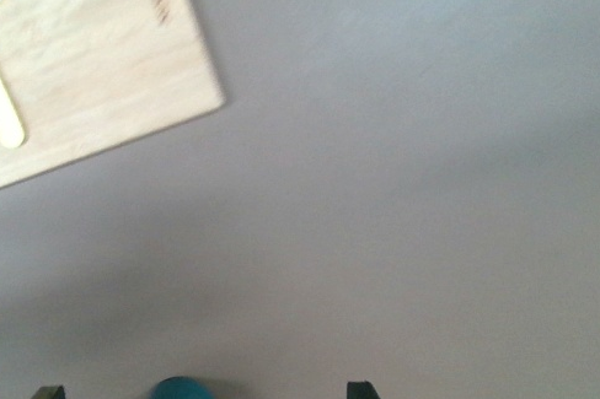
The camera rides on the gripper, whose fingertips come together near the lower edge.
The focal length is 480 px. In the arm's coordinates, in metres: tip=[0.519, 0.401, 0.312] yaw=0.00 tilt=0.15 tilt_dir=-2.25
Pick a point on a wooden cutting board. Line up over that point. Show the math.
Wooden cutting board: pixel (95, 42)
Going straight down, the gripper lands at: (256, 204)
Error right in the image ~ -0.141 m
Error up in the image ~ 0.151 m
Image right, in the arm's axes = (cos(yaw), sin(yaw)) = (cos(0.00), sin(0.00)) = (1.000, 0.000)
Image up, in the arm's axes = (-sin(yaw), cos(yaw)) = (0.000, 1.000)
Move = error right * image right + error up * image up = -0.141 * (1.000, 0.000) + 0.151 * (0.000, 1.000) = (-0.141, 0.151) m
Target = tip + move = (0.519, 0.401) + (-0.141, 0.151) = (0.378, 0.552) m
Distance to move = sqrt((-0.141)**2 + 0.151**2) = 0.207 m
Lined up before the move (within 0.02 m)? 0.207 >= 0.02, so no
